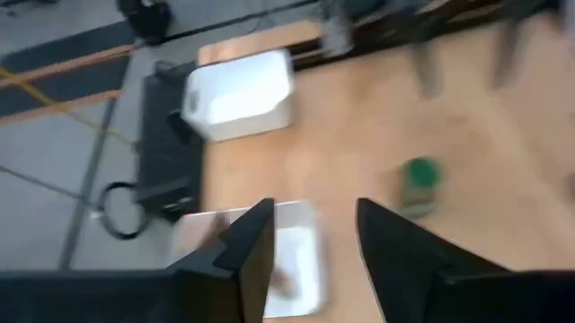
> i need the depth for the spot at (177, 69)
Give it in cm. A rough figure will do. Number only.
119
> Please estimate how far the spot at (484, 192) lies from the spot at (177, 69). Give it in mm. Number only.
1155
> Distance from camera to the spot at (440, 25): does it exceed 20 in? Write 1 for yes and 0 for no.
1
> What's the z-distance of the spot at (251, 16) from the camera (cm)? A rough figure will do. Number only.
226
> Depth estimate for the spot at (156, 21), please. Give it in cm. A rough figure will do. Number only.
232
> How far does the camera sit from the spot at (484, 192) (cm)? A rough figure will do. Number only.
43
